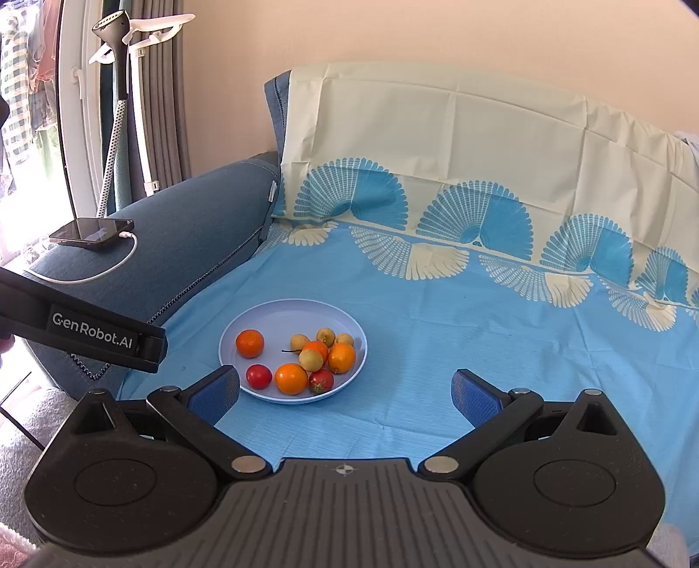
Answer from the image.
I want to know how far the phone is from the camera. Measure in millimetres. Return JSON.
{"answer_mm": 350}
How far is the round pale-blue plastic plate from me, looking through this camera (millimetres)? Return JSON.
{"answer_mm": 474}
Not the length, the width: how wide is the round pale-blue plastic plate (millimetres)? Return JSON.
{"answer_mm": 191}
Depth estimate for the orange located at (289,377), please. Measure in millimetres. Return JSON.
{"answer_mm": 358}
